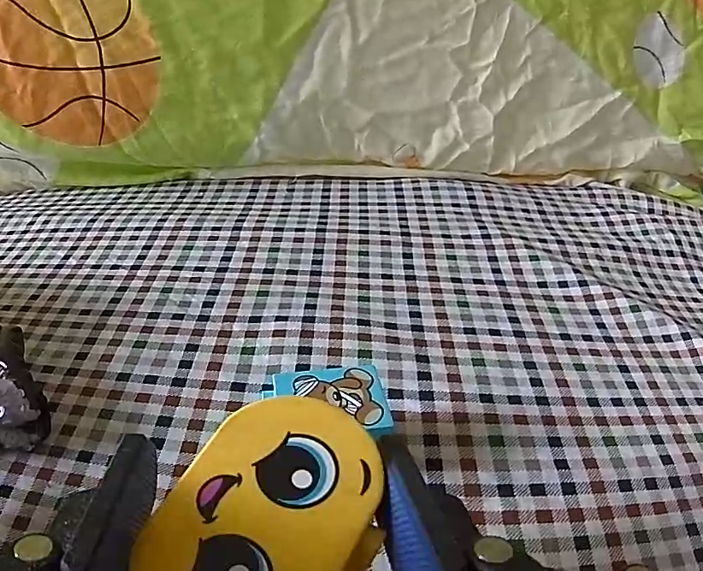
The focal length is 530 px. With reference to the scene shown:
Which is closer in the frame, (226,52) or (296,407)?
(296,407)

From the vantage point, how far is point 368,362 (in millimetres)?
235

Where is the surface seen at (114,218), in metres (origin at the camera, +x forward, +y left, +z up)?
(0.351, 0.170, 0.051)

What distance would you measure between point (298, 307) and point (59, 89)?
25.0 centimetres

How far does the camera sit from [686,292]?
303mm

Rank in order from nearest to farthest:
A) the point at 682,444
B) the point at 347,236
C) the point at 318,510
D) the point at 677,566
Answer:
the point at 318,510 < the point at 677,566 < the point at 682,444 < the point at 347,236

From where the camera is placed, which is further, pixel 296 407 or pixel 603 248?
pixel 603 248

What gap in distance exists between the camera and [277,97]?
14.23 inches

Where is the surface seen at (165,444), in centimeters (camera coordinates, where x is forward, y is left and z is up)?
(18.9, 7.1, -6.2)

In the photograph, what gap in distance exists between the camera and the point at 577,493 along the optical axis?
17.8cm

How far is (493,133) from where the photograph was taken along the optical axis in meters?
0.40

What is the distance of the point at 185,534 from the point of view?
88 mm

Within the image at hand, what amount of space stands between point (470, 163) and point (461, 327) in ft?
0.63

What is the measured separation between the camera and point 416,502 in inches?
3.61

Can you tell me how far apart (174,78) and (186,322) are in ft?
0.63

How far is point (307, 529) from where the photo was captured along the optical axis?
0.303 ft

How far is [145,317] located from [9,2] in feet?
0.87

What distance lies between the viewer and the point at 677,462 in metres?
0.19

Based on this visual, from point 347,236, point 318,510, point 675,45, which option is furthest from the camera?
point 675,45

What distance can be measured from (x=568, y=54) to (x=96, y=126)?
1.218 feet

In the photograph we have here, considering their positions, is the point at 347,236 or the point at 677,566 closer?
the point at 677,566

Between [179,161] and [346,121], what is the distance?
13.2 centimetres

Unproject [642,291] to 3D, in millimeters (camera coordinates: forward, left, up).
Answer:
(303, -190, -1)
